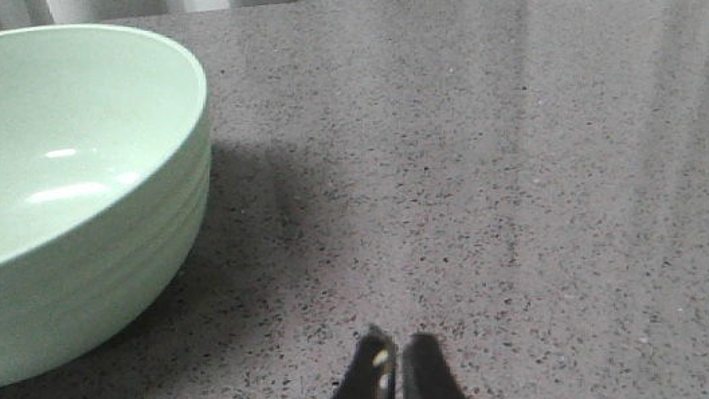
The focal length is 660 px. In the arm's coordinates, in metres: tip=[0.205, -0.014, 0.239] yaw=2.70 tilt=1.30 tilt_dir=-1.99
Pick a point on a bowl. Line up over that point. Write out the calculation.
Bowl: pixel (86, 130)
Where the gripper would land: below the picture
Offset right in the picture: about -0.169 m
Offset up in the picture: about 0.235 m
Picture right, in the arm's axes = (cos(yaw), sin(yaw)) = (cos(2.70), sin(2.70)) = (-0.904, 0.427)
Picture up, in the arm's axes = (-sin(yaw), cos(yaw)) = (-0.427, -0.904)
Move = offset right * picture right + offset up * picture up = -0.169 * (-0.904, 0.427) + 0.235 * (-0.427, -0.904) = (0.052, -0.285) m
Goal = tip + move = (0.205, -0.014) + (0.052, -0.285) = (0.257, -0.299) m
Distance to move = sqrt(0.052^2 + (-0.285)^2) = 0.290 m
Lined up before the move (within 0.02 m)? 0.290 >= 0.02, so no
